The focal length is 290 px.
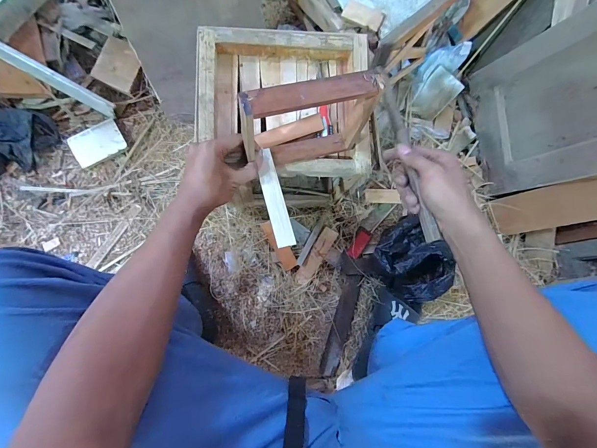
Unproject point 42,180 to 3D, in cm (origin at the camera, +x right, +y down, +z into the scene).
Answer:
(-64.1, -11.0, 73.9)

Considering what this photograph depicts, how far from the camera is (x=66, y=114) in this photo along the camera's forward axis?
0.75 metres

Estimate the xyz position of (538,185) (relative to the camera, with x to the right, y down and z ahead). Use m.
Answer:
(0.547, -0.088, 0.670)

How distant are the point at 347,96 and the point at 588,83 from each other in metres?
0.61

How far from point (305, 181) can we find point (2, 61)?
0.74m

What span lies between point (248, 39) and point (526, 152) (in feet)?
2.23

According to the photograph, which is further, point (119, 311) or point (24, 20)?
point (24, 20)

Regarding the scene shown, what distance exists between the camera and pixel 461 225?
13.42 inches

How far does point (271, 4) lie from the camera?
2.680 ft

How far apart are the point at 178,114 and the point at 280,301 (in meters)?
0.53

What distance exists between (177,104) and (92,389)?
0.67 meters

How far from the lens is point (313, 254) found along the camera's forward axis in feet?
2.30

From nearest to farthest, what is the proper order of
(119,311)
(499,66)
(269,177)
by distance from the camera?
1. (119,311)
2. (269,177)
3. (499,66)

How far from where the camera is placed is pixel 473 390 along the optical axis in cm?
39.8

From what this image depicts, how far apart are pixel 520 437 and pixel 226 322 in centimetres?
56.1

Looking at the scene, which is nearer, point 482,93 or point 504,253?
point 504,253

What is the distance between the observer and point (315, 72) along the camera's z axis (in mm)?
540

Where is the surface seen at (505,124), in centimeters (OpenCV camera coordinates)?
(52.6, -25.3, 75.0)

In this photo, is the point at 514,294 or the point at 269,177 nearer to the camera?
the point at 514,294

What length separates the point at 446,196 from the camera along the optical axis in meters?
0.34

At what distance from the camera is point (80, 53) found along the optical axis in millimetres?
767

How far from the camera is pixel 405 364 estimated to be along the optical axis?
0.52 metres

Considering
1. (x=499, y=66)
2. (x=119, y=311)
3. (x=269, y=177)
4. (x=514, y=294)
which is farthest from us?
(x=499, y=66)
